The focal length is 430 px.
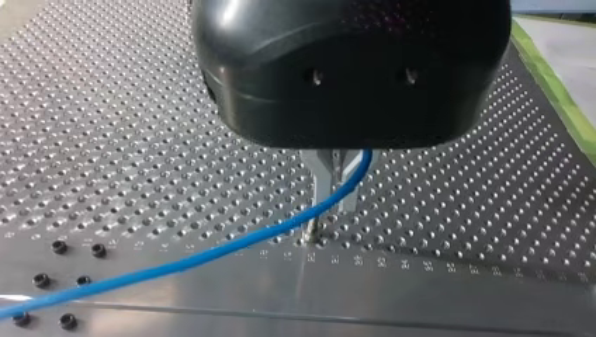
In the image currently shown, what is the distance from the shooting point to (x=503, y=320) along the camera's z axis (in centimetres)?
33.2

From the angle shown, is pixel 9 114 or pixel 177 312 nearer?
pixel 177 312

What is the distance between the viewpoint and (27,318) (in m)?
0.288

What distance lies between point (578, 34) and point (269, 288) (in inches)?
32.58

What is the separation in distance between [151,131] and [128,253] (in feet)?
0.523

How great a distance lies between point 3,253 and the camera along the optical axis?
32.4 cm

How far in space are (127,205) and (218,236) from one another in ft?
0.290

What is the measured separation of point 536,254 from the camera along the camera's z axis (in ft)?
1.266

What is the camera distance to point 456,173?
45.8cm

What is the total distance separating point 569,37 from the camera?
2.630 ft

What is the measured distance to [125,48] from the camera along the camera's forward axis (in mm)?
571

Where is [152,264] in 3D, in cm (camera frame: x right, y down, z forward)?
(-11.7, 6.4, 33.2)

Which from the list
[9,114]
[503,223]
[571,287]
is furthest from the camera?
[9,114]

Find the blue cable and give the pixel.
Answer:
(211, 253)

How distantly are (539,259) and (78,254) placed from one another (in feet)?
1.273

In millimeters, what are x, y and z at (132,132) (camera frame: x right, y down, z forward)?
(-177, -51, 446)

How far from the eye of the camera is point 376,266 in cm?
35.6
